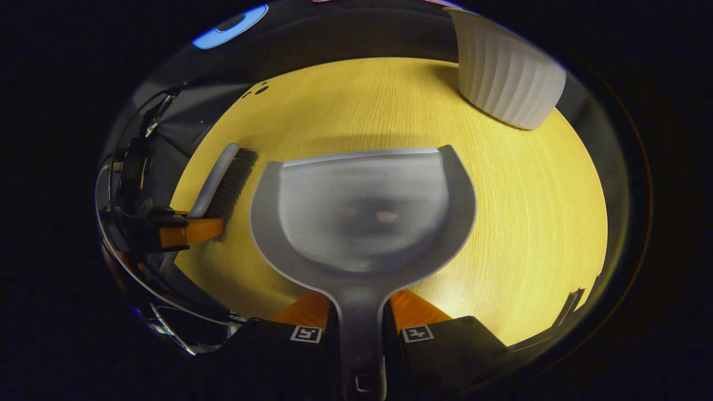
The spot at pixel <367, 123> has a depth from the camera of 22.4 centimetres.
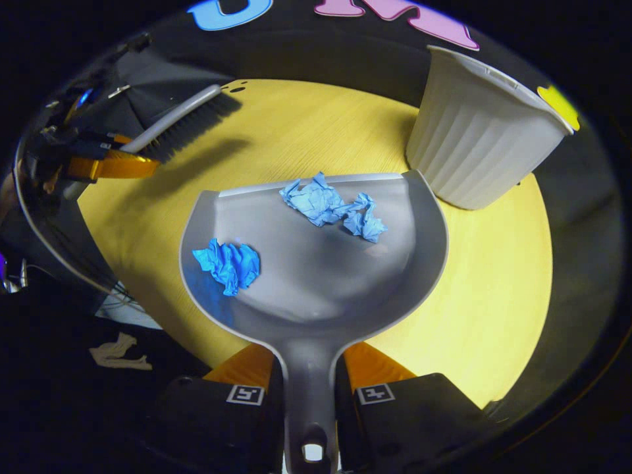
The spot at pixel <357, 376> has a depth from the camera of 7.8 centimetres.
